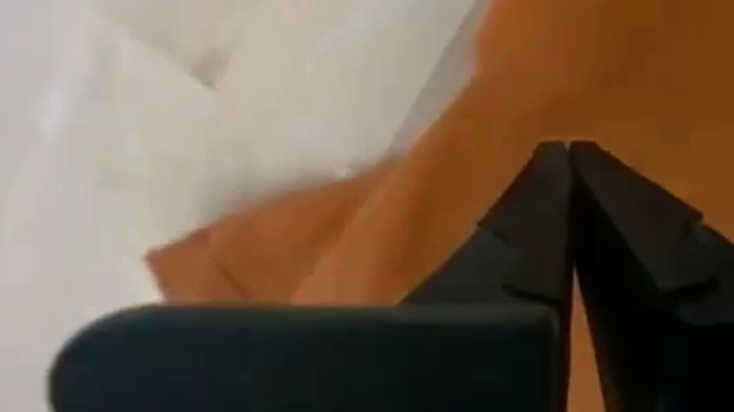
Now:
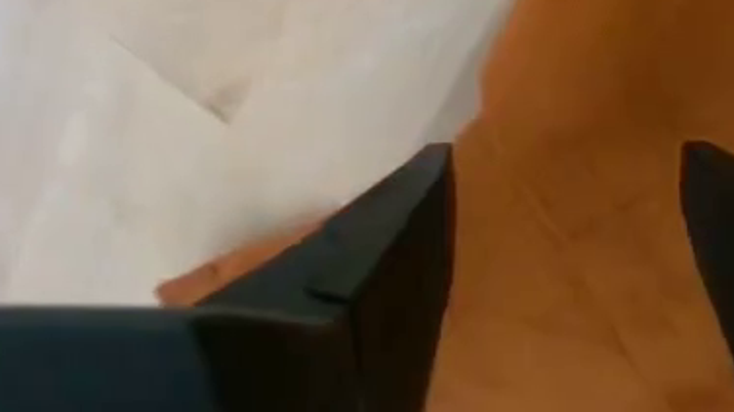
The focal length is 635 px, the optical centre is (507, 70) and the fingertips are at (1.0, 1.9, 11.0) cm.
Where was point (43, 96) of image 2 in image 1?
[21, 65]
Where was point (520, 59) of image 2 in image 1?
[510, 27]
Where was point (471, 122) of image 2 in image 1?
[466, 87]
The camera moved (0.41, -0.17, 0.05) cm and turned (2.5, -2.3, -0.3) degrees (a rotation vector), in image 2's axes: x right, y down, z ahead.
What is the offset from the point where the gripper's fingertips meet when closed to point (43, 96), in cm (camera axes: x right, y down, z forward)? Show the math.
Same point in image 1: (21, 65)
Lens distortion: small, but the parallax is too slight for a reliable depth
Depth: about 18.4 cm
Right of the camera: about -13.6 cm
Down from the camera: about 0.8 cm
From the fingertips = (right, down, depth) - fingertips = (-13.6, 0.8, 18.4) - (1.0, 1.9, 11.0) = (-14.6, -1.1, 7.4) cm
Is that point where the fingertips would close? no
